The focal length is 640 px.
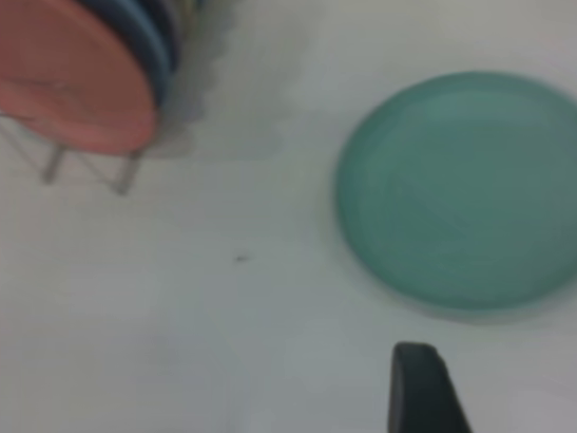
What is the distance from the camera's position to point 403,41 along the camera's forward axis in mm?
573

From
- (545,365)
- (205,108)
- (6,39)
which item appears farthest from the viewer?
(205,108)

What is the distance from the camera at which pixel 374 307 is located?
1.511 feet

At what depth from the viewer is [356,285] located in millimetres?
473

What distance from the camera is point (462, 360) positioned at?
42.5 centimetres

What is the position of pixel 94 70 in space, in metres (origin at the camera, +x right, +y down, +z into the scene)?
(-0.150, -0.113, 0.495)

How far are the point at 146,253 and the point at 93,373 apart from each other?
0.105m

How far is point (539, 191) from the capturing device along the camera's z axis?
0.462m

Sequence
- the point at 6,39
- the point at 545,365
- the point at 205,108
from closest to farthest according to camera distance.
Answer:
the point at 545,365, the point at 6,39, the point at 205,108

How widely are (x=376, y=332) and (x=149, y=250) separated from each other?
206mm

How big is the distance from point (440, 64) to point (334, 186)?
14.3 cm

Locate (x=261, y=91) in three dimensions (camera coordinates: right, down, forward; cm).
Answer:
(-2.5, -11.5, 59.1)

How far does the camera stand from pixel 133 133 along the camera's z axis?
55.2cm

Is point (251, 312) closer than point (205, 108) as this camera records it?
Yes

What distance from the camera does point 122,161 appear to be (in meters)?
0.595

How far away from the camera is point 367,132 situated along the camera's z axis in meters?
0.520

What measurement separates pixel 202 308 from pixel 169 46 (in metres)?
0.208

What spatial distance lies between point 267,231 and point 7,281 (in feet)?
0.784

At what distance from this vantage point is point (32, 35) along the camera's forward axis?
0.485 m

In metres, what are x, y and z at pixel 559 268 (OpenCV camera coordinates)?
(0.178, 0.035, 0.432)

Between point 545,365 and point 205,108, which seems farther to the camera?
point 205,108

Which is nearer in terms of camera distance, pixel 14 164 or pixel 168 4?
pixel 168 4

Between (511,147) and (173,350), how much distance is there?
0.968ft
